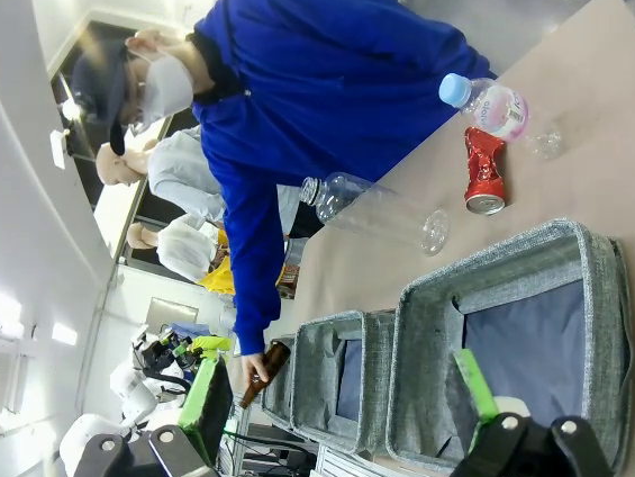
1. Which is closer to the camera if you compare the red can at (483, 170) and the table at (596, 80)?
The table.
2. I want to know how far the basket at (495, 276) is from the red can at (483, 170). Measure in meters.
0.149 m.
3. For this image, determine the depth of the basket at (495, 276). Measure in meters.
0.435 m.
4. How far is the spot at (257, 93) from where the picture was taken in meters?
0.718 m.
